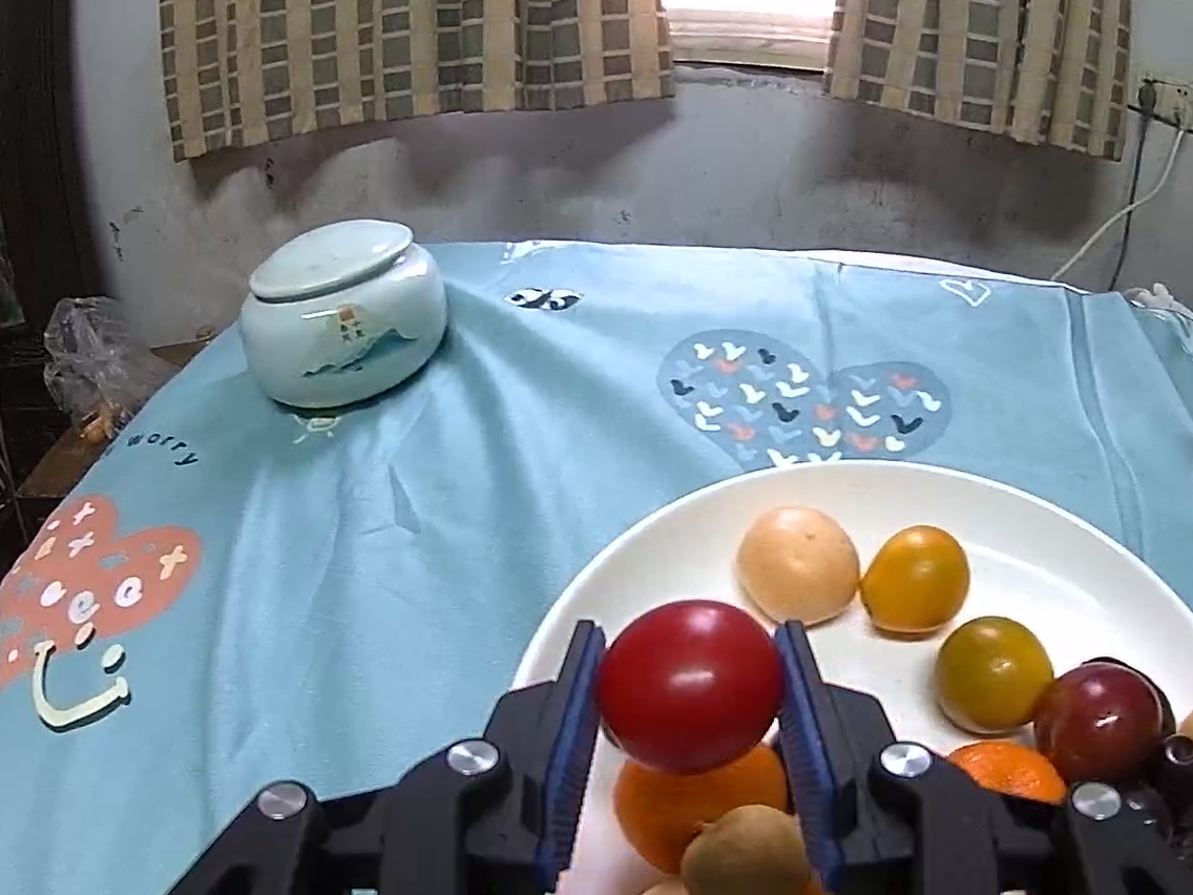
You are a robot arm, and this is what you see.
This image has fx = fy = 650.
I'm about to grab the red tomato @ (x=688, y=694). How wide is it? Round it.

3 cm.

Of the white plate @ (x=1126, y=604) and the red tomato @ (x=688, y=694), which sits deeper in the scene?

The white plate.

